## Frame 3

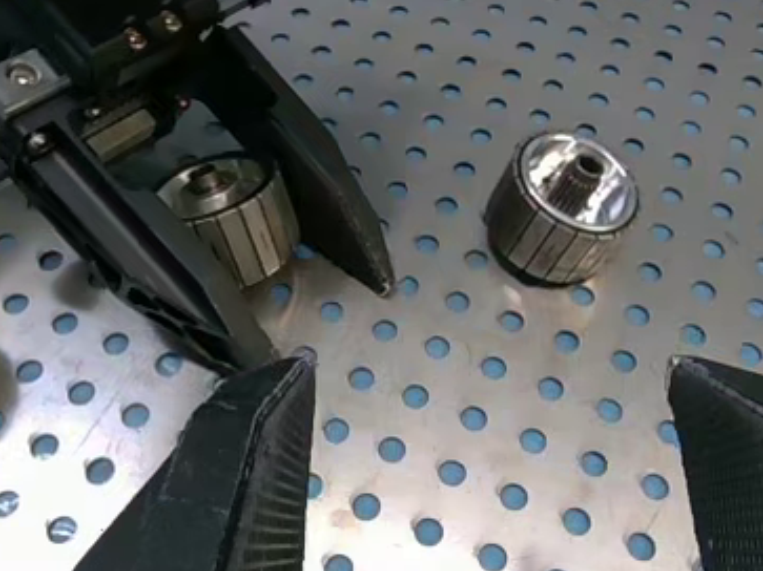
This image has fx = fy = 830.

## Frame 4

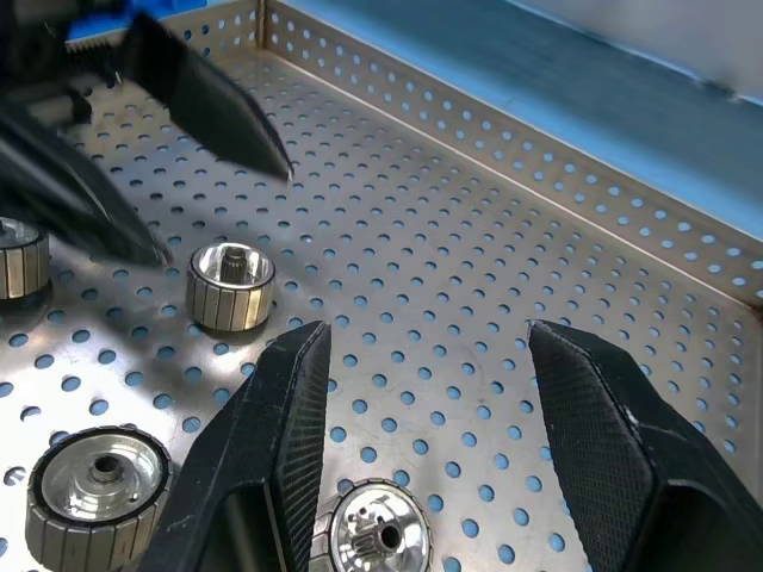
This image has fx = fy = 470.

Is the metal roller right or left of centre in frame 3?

Right.

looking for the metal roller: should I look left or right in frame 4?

Left.

